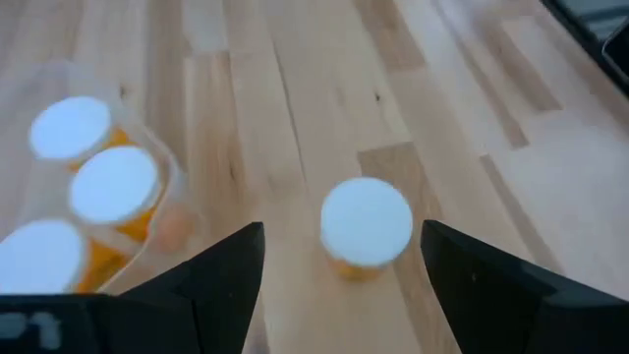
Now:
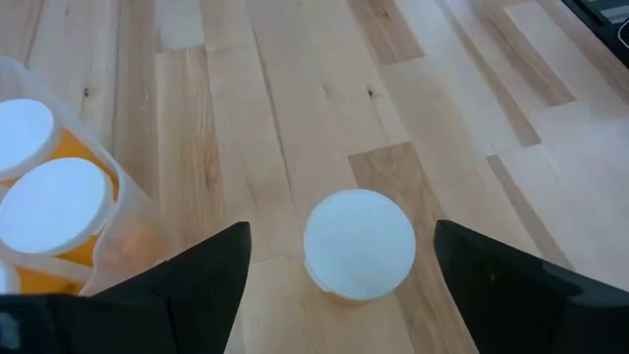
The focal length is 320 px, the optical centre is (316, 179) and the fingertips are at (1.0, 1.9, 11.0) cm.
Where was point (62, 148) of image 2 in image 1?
[115, 140]
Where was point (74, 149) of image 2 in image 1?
[126, 140]
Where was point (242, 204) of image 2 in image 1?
[261, 192]
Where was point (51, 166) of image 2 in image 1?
[109, 155]
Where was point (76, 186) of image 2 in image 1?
[130, 172]
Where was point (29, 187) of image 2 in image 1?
[93, 171]
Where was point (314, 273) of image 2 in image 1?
[330, 248]
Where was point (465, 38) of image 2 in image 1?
[464, 50]
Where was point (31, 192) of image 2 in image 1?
[95, 175]
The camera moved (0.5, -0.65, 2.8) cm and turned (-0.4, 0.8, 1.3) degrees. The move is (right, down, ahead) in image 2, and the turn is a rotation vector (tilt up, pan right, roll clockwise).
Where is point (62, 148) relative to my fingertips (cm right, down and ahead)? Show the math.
Same point in image 1: (115, 140)
Lens distortion: small
With the camera's turn undone = (115, 140) rotated by (0.4, -0.8, -1.3) degrees = (108, 142)
Shift in x = 108 - 62 = 46 px
Pixels from centre = 108 - 316 = -208 px
Depth = (focal length × move right - pixels from centre × move ahead) / shift = (320 × 0.5 - (-208) × 2.8) / 46 = (160 - (-582.4)) / 46 = 742.4 / 46 = 16.1 cm
Right of the camera ≈ -13.0 cm
Down from the camera ≈ -1.6 cm
From the fingertips = (right, down, depth) - fingertips = (-13.0, -1.6, 16.1) - (1.0, 1.9, 11.0) = (-14.0, -3.5, 5.1) cm
Would the fingertips close on that exact spot? no
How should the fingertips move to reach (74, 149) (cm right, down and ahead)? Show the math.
Same point in image 1: (126, 140)
Lens distortion: small
With the camera's turn undone = (126, 140) rotated by (0.4, -0.8, -1.3) degrees = (119, 142)
Shift in x = 119 - 74 = 45 px
Pixels from centre = 119 - 316 = -197 px
Depth = (focal length × move right - pixels from centre × move ahead) / shift = (320 × 0.5 - (-197) × 2.8) / 45 = (160 - (-551.6)) / 45 = 711.6 / 45 = 15.8 cm
Right of the camera ≈ -12.2 cm
Down from the camera ≈ -1.5 cm
From the fingertips = (right, down, depth) - fingertips = (-12.2, -1.5, 15.8) - (1.0, 1.9, 11.0) = (-13.2, -3.4, 4.8) cm
Would the fingertips close on that exact spot? no
